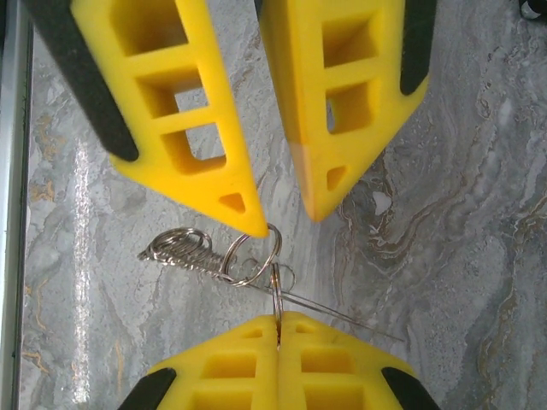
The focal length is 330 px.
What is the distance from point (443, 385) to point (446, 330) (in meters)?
0.045

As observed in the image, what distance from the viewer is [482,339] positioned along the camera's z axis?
0.967ft

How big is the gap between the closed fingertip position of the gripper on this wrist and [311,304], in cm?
19.0

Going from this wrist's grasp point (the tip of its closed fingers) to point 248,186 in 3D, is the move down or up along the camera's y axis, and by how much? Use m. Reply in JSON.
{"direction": "up", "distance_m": 0.039}

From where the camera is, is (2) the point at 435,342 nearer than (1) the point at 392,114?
No

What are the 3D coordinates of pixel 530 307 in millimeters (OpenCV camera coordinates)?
(239, 95, 309)

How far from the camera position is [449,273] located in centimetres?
30.2

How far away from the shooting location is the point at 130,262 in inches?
10.13

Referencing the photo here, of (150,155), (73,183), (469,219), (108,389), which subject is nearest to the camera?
(150,155)

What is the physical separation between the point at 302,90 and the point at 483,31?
411mm

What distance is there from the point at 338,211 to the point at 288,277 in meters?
0.072

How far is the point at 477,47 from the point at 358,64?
0.386m

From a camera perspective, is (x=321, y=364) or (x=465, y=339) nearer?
(x=321, y=364)

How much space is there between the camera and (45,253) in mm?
248

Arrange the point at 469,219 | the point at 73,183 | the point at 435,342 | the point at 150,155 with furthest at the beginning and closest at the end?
the point at 469,219 > the point at 435,342 > the point at 73,183 > the point at 150,155

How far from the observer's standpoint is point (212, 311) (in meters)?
0.261

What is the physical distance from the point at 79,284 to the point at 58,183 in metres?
0.080

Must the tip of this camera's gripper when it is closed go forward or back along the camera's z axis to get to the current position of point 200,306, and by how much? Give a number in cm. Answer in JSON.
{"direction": "forward", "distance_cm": 16.7}

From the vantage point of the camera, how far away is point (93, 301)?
0.813ft

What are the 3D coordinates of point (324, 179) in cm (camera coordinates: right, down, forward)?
(1.1, -0.6, 7.4)

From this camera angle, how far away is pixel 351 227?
0.294 metres

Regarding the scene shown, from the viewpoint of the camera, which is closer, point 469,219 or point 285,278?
point 285,278

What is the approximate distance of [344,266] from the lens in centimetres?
28.6

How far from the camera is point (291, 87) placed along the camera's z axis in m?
0.072

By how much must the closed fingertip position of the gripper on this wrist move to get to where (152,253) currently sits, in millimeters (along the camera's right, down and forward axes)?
(-94, 1, 160)

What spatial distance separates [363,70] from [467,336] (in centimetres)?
31.1

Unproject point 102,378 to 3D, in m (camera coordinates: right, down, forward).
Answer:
(-0.125, 0.126, 0.239)
